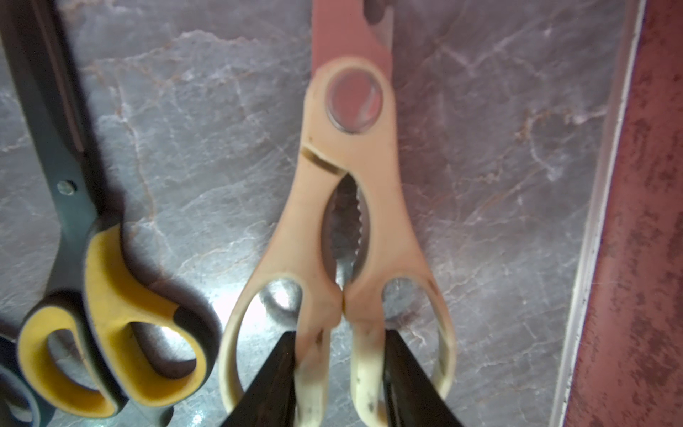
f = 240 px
Check whether the yellow-black scissors at column 96, row 298 sits less than 20cm away from the jaw tips. (Y/N) Y
